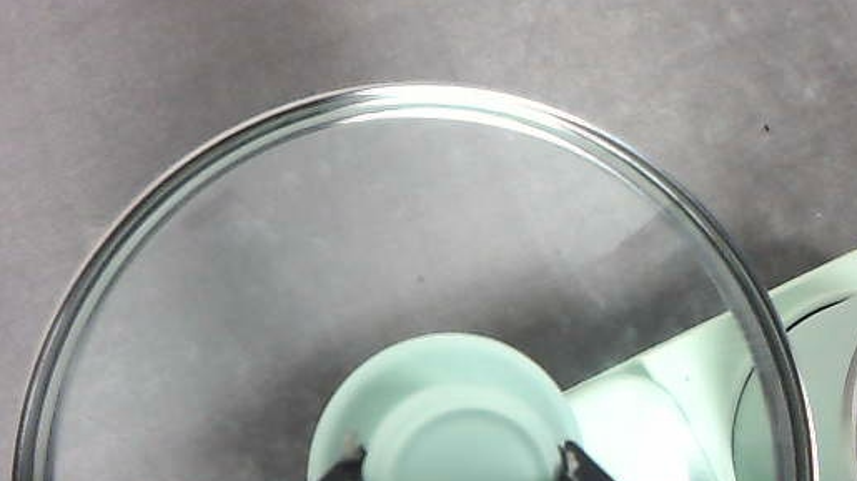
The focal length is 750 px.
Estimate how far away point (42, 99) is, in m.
0.40
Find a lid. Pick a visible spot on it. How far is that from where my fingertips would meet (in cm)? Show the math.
Where the fingertips would meet: at (469, 470), depth ≈ 12.3 cm
Lid: at (463, 242), depth ≈ 40.9 cm
Forward = object depth − fingertip depth = 40.9 − 12.3 = 28.6 cm
Right of the fingertips ≈ -0.1 cm
Down from the fingertips ≈ -5.5 cm
Distance = √(forward² + right² + down²) = √(28.6² + (-0.1)² + (-5.5)²) = 29.1 cm
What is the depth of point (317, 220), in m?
0.40
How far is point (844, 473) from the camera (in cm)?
26.1
